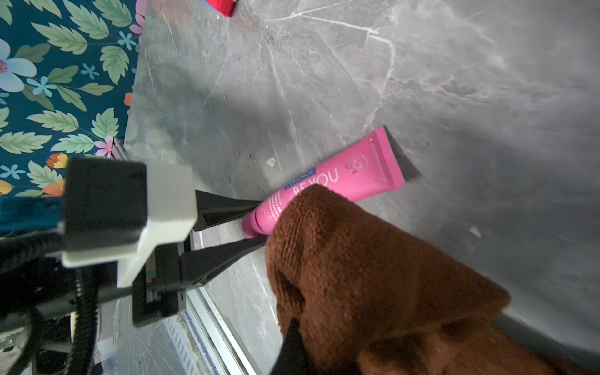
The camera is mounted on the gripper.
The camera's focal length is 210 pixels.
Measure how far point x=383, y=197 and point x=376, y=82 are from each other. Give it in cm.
8 centimeters

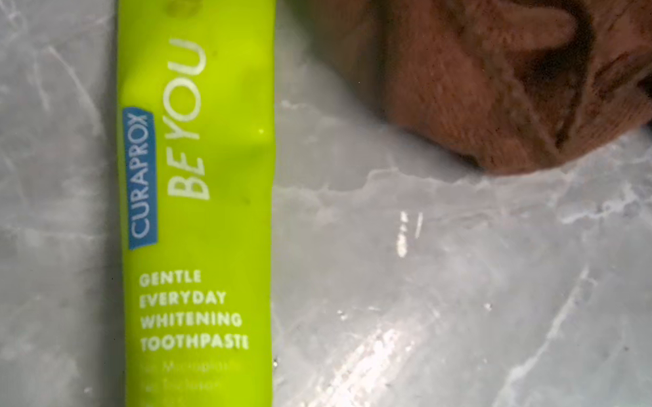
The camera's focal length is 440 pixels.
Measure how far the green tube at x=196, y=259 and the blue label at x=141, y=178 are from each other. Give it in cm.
2 centimeters

